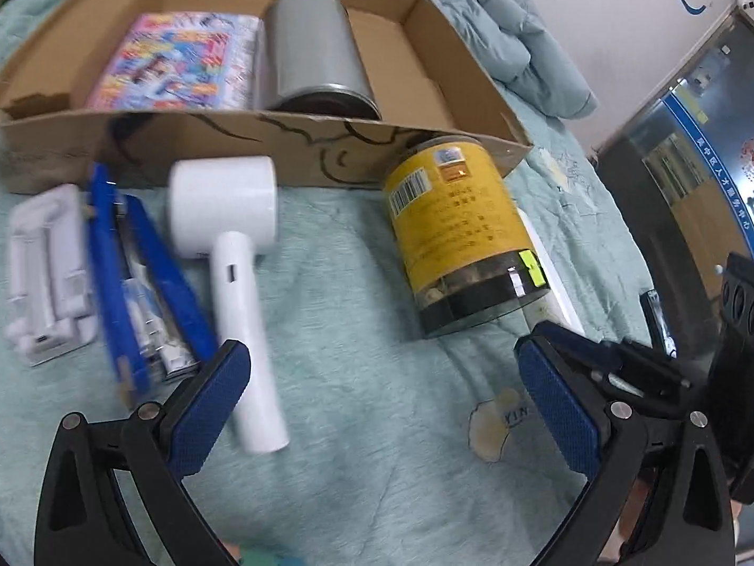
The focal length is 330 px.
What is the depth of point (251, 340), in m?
0.140
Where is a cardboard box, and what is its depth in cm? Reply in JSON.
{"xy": [298, 154], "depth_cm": 19.8}
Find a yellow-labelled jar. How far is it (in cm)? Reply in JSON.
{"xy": [459, 229], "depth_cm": 18.0}
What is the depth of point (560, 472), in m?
0.193
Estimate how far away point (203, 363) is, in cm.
13.4
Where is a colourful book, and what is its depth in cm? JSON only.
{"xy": [182, 61], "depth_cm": 19.1}
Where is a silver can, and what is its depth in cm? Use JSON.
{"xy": [314, 53], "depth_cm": 18.3}
